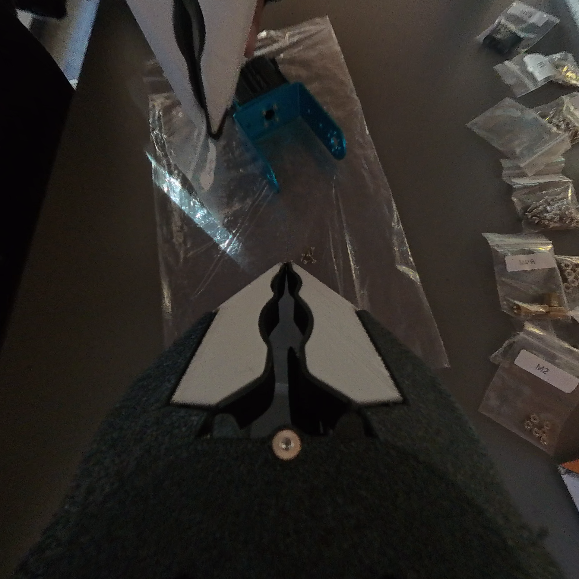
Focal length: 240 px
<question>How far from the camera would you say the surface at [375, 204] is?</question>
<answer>Close to 177 mm.</answer>
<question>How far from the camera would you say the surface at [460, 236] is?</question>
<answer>Close to 167 mm.</answer>
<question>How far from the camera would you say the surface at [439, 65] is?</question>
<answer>Close to 202 mm.</answer>
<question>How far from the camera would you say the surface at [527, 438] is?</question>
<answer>Close to 136 mm.</answer>
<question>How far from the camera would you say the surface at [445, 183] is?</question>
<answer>Close to 177 mm.</answer>
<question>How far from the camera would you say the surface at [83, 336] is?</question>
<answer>Close to 168 mm.</answer>
